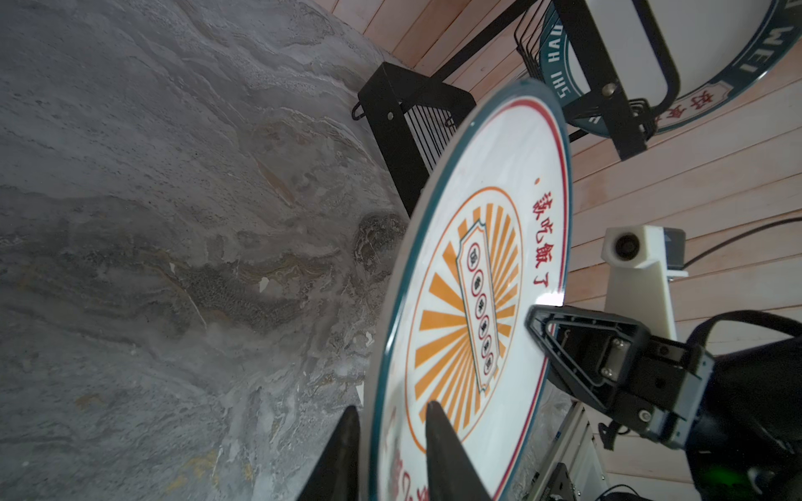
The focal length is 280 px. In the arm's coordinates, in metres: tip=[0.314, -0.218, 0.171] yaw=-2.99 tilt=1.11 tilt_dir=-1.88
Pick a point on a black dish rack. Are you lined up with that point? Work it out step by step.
Black dish rack: at (628, 112)
Going straight down, the gripper lands at: (390, 421)
Offset right in the image ≈ 0.165 m
Offset up in the image ≈ 0.196 m
Image right, in the arm's axes = (cos(yaw), sin(yaw)) = (cos(-2.99), sin(-2.99)) = (-0.989, -0.151)
Image up, in the arm's axes = (-sin(yaw), cos(yaw)) = (0.151, -0.989)
Move = offset right * image right + offset up * image up = 0.165 * (-0.989, -0.151) + 0.196 * (0.151, -0.989) = (-0.134, -0.219) m
Target = tip + move = (0.314, -0.218) + (-0.134, -0.219) = (0.180, -0.437) m
Distance to move = sqrt((-0.134)^2 + (-0.219)^2) = 0.257 m
Lined up (within 0.02 m)? 0.257 >= 0.02, so no
